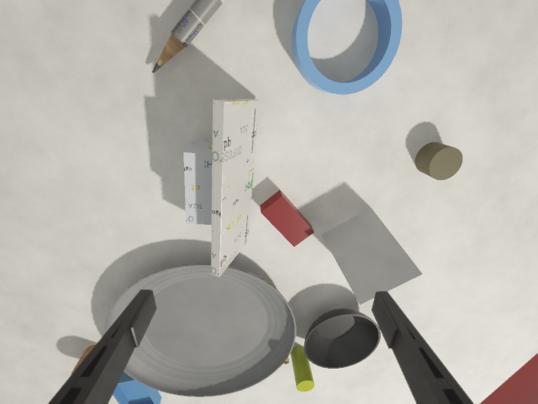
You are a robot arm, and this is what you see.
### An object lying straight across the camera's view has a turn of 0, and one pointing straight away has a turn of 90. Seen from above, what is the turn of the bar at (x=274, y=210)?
about 51°

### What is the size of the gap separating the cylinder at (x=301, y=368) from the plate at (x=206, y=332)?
about 0.7 inches

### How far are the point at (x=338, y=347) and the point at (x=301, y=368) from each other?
about 2.8 inches

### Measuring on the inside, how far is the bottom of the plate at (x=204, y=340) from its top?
about 1.0 inches

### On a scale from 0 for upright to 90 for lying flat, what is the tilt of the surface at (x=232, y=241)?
about 24°

